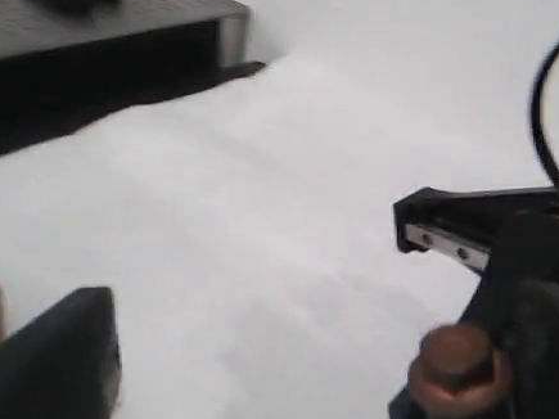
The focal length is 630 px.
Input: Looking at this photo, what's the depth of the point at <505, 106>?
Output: Seen from the camera, the point at <505, 106> lies at a depth of 73.2 centimetres.
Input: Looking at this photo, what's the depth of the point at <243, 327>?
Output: Seen from the camera, the point at <243, 327> lies at a depth of 43.0 centimetres.
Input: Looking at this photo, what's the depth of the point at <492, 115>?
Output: Seen from the camera, the point at <492, 115> lies at a depth of 74.5 centimetres.
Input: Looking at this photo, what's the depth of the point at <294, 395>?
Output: Seen from the camera, the point at <294, 395> lies at a depth of 39.2 centimetres.
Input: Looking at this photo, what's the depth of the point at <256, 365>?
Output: Seen from the camera, the point at <256, 365> lies at a depth of 40.5 centimetres.
